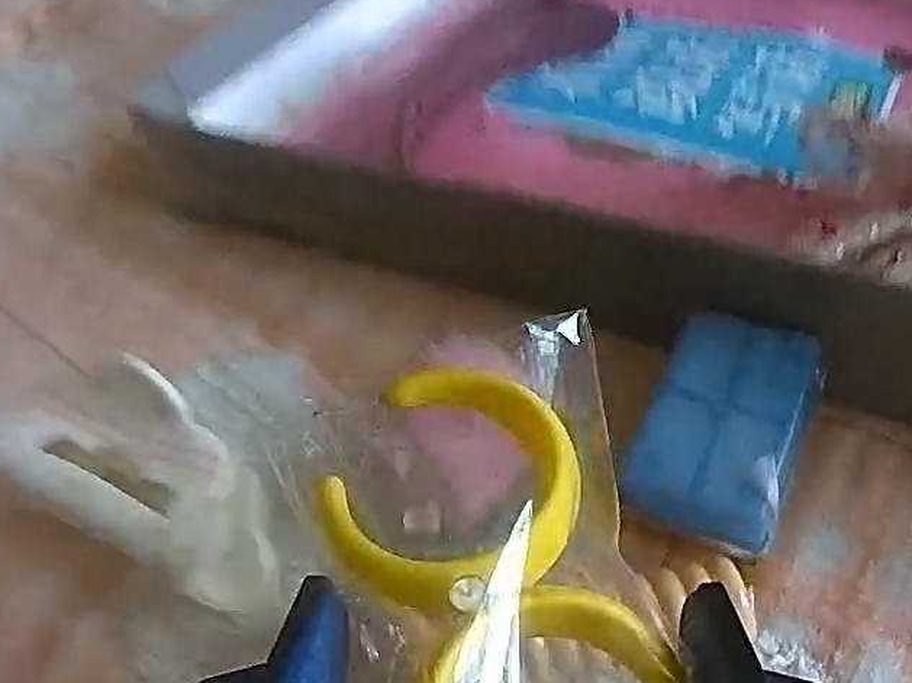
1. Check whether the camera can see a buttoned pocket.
no
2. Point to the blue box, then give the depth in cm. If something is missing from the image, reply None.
x=716, y=448, 16.4 centimeters
